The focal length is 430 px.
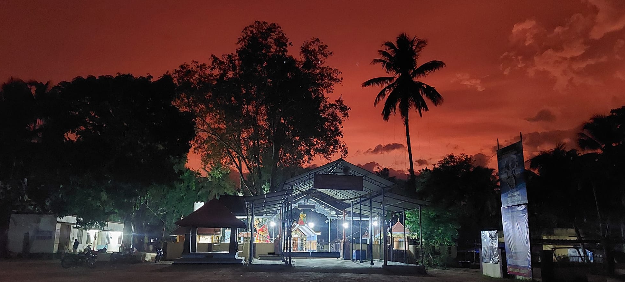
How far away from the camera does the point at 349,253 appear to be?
25.0 meters

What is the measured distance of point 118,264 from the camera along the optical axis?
22.8m

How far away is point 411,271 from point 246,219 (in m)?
9.54

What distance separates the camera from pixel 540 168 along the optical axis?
27478mm

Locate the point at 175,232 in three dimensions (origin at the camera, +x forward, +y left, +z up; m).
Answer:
(27.54, 8.75, -5.85)

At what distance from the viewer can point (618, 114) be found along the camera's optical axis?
788 inches

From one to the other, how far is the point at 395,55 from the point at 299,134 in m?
8.36

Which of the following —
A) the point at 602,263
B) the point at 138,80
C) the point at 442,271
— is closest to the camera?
the point at 602,263

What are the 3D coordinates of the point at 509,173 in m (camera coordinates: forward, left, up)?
(15.52, -7.12, -1.18)

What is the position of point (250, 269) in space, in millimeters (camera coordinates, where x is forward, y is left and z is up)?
(17847, 2546, -5320)

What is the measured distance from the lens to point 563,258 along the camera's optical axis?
18684mm

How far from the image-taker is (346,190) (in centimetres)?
1856

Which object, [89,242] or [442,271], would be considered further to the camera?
[89,242]

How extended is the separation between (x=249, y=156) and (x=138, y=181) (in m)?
7.90

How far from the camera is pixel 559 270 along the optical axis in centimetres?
1513

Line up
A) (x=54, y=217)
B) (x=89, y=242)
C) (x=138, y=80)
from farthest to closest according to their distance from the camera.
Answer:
(x=89, y=242), (x=54, y=217), (x=138, y=80)

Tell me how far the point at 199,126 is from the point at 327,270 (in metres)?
15.8

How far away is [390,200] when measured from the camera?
19663mm

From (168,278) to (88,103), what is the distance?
1400 cm

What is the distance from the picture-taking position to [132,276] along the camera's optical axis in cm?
1567

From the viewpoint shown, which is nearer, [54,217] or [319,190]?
[319,190]

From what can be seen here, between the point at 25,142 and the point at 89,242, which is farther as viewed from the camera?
the point at 89,242

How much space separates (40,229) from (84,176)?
8.89 meters
